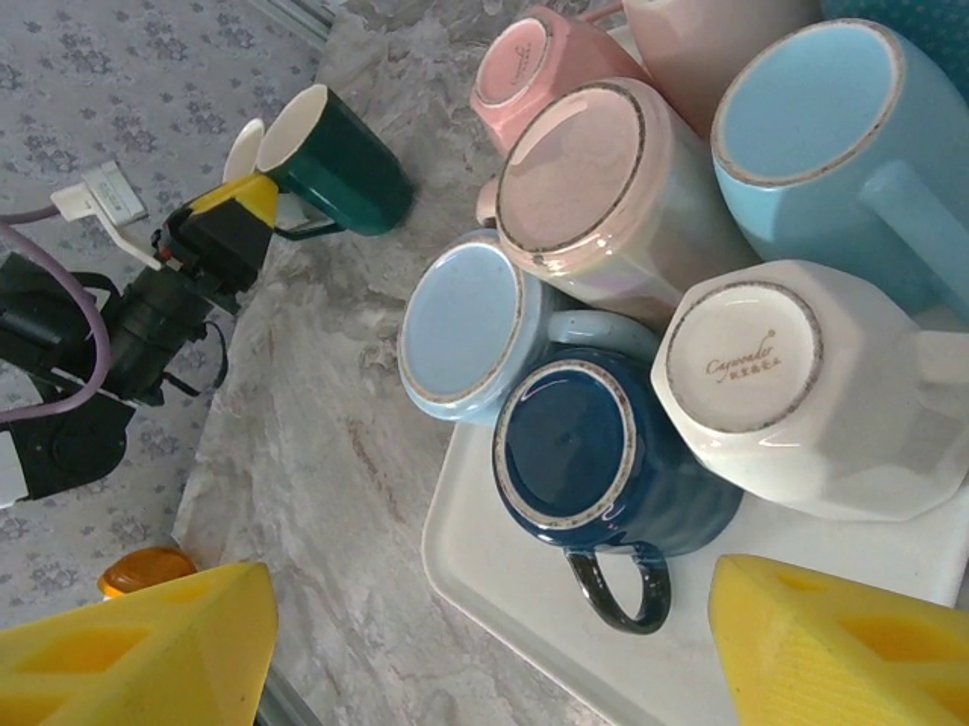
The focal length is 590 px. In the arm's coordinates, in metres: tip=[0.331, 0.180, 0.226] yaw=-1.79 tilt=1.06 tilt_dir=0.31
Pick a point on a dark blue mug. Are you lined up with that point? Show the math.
Dark blue mug: at (597, 475)
Going straight down, the gripper lands at: (846, 599)
Gap right in the picture ≈ -0.057 m
Gap up in the picture ≈ 0.047 m
Picture right, in the arm's axes = (cos(yaw), sin(yaw)) = (cos(-1.79), sin(-1.79)) = (-0.217, -0.976)
Picture up, in the arm's axes = (-sin(yaw), cos(yaw)) = (0.976, -0.217)
Move = gap right × picture right + gap up × picture up = -0.057 × (-0.217, -0.976) + 0.047 × (0.976, -0.217) = (0.058, 0.045) m
Goal = tip + move = (0.331, 0.180) + (0.058, 0.045) = (0.389, 0.225) m
Length of the move = √(0.058² + 0.045²) = 0.073 m
Lined up (within 0.02 m)? 0.073 ≥ 0.02, so no
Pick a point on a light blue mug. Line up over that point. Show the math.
Light blue mug: at (839, 139)
Going straight down, the gripper lands at: (846, 599)
Gap right in the picture ≈ 0.054 m
Gap up in the picture ≈ 0.125 m
Picture right, in the arm's axes = (cos(yaw), sin(yaw)) = (cos(-1.79), sin(-1.79)) = (-0.217, -0.976)
Picture up, in the arm's axes = (-sin(yaw), cos(yaw)) = (0.976, -0.217)
Move = gap right × picture right + gap up × picture up = 0.054 × (-0.217, -0.976) + 0.125 × (0.976, -0.217) = (0.110, -0.080) m
Goal = tip + move = (0.331, 0.180) + (0.110, -0.080) = (0.441, 0.100) m
Length of the move = √(0.110² + (-0.080)²) = 0.136 m
Lined up already (within 0.02 m)? 0.136 ≥ 0.02, so no
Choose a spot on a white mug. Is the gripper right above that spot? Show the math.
White mug: at (798, 381)
Going straight down, the gripper lands at: (846, 599)
Gap right in the picture ≈ 0.028 m (measured in the arm's xy plane; from this camera angle, the point appears left of the landing spot)
Gap up in the picture ≈ 0.052 m
Picture right, in the arm's axes = (cos(yaw), sin(yaw)) = (cos(-1.79), sin(-1.79)) = (-0.217, -0.976)
Picture up, in the arm's axes = (-sin(yaw), cos(yaw)) = (0.976, -0.217)
Move = gap right × picture right + gap up × picture up = 0.028 × (-0.217, -0.976) + 0.052 × (0.976, -0.217) = (0.045, -0.039) m
Goal = tip + move = (0.331, 0.180) + (0.045, -0.039) = (0.376, 0.141) m
Length of the move = √(0.045² + (-0.039)²) = 0.060 m
Lined up (within 0.02 m)? 0.060 ≥ 0.02, so no
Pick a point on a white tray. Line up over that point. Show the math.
White tray: at (512, 583)
Going straight down, the gripper lands at: (846, 599)
Gap right in the picture ≈ -0.176 m
Gap up in the picture ≈ 0.016 m
Picture right, in the arm's axes = (cos(yaw), sin(yaw)) = (cos(-1.79), sin(-1.79)) = (-0.217, -0.976)
Picture up, in the arm's axes = (-sin(yaw), cos(yaw)) = (0.976, -0.217)
Move = gap right × picture right + gap up × picture up = -0.176 × (-0.217, -0.976) + 0.016 × (0.976, -0.217) = (0.054, 0.168) m
Goal = tip + move = (0.331, 0.180) + (0.054, 0.168) = (0.385, 0.348) m
Length of the move = √(0.054² + 0.168²) = 0.176 m
Lined up already (within 0.02 m)? 0.176 ≥ 0.02, so no
